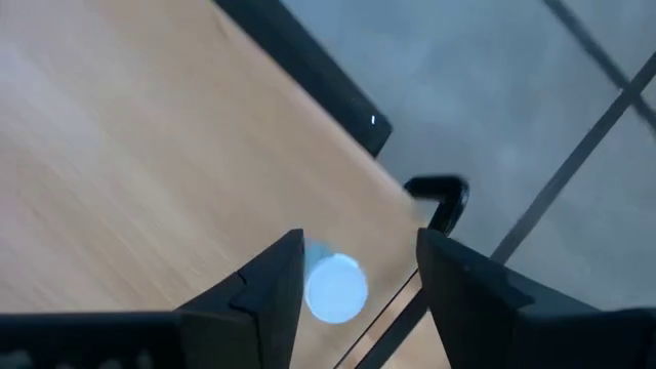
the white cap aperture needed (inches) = 1.0
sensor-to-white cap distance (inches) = 5.4
